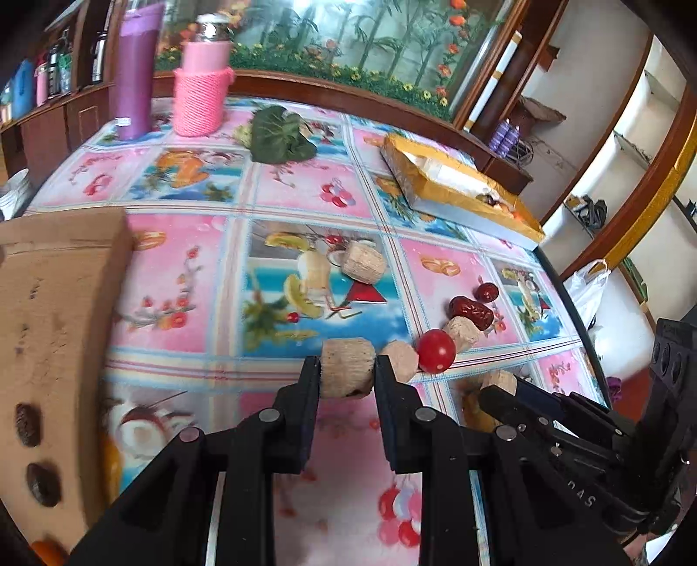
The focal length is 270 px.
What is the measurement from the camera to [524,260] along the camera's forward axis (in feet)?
1.209

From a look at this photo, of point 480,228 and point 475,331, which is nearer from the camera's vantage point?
point 475,331

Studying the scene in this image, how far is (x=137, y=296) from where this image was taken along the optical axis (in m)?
0.143

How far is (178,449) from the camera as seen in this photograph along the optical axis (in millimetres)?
56

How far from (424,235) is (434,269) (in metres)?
0.052

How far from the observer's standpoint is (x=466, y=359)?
0.204 metres

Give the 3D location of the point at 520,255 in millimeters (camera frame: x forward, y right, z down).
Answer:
(373, 286, -62)

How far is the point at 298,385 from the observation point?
0.315 feet

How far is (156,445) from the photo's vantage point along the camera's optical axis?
98 mm

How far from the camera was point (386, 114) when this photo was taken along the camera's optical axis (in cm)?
104.9

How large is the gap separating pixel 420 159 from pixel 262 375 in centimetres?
43.6

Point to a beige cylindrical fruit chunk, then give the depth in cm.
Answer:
(347, 367), 11.3 cm

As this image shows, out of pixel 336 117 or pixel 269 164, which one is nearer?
pixel 269 164

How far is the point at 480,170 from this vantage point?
124.1 cm

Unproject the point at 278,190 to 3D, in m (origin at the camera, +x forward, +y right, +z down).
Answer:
(0.258, -0.071, -0.107)

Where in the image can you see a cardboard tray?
[57, 331]

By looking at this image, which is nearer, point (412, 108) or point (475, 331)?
point (475, 331)

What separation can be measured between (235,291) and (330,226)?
0.372 ft

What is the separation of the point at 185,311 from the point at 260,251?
3.03 inches
